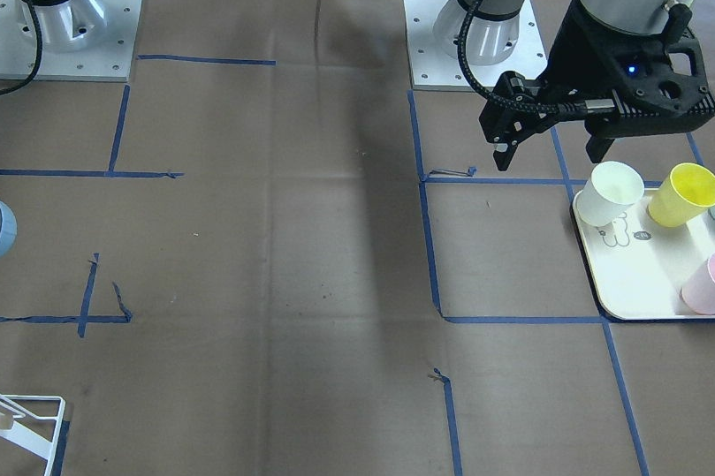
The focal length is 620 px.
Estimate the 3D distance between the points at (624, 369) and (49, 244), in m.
0.828
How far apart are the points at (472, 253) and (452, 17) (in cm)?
43.4
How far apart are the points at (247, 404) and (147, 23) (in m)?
0.724
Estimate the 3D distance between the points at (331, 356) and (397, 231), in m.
0.223
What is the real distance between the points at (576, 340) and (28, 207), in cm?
82.1
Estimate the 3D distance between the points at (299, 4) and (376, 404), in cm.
74.5
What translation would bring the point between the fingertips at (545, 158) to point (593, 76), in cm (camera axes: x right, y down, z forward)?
-1.3, -4.6, -12.9
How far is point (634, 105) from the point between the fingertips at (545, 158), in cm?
18.0
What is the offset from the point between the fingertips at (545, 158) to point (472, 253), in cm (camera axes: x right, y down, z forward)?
1.5, 10.3, 33.6
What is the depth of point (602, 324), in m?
0.871
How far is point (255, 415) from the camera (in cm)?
79.0
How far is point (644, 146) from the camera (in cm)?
103.7
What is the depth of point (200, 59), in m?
1.087
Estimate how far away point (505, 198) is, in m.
0.976
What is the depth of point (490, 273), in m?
0.907
